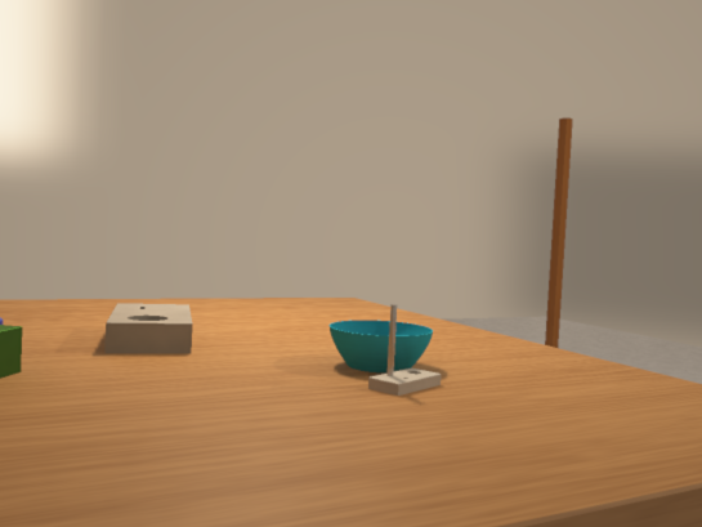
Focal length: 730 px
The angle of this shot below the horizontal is 3 degrees.
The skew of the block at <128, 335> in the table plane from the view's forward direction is 14 degrees.
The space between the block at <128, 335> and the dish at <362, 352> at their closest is 14.2 cm.
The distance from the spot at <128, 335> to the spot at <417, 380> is 30.4 cm.
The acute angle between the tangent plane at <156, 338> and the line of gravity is 0 degrees.
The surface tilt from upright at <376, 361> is 33 degrees.
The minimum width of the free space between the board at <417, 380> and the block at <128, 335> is 21.8 cm.
